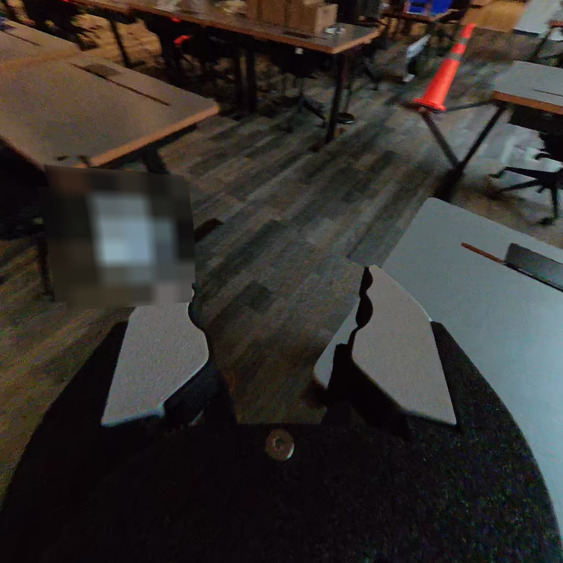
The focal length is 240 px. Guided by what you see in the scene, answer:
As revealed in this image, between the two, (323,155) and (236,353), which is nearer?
(236,353)

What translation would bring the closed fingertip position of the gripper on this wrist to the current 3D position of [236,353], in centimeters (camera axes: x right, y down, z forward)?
(-22.5, 37.6, 105.1)

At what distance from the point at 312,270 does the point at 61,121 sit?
1.361 meters

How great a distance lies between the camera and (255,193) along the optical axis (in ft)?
6.324

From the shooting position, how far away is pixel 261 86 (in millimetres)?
3168

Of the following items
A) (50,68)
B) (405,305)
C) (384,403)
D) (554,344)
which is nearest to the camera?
(384,403)

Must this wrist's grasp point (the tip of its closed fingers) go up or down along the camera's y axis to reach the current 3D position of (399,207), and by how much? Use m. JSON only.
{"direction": "up", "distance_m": 0.573}

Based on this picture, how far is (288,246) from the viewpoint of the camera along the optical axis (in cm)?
161.2

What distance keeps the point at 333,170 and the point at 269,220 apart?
2.913ft

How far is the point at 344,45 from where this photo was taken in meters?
1.687

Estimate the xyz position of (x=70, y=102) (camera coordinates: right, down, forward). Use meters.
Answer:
(-0.971, -0.824, 1.087)

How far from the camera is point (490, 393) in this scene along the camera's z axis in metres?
0.063

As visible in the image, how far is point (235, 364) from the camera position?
45.82 inches

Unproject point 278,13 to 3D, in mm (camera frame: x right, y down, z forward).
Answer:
(-25, -2172, 1911)

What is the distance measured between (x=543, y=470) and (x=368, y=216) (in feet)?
5.335

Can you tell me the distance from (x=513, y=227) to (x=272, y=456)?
2487 mm

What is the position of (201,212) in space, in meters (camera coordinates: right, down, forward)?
(-0.604, -0.522, 1.779)

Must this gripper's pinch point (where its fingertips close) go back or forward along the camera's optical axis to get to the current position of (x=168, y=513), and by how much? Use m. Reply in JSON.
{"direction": "back", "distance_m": 0.103}

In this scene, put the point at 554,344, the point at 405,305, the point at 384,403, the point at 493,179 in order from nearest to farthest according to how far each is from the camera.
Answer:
1. the point at 384,403
2. the point at 405,305
3. the point at 554,344
4. the point at 493,179

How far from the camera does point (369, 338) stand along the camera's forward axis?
0.079 metres

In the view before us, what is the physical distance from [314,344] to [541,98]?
1.769 metres

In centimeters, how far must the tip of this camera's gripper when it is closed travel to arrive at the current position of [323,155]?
249.7

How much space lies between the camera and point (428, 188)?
2022 millimetres

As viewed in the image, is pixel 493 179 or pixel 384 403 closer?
pixel 384 403

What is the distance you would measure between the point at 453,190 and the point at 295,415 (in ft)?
7.162

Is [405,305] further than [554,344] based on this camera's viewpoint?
No

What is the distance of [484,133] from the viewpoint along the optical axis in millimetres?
1684
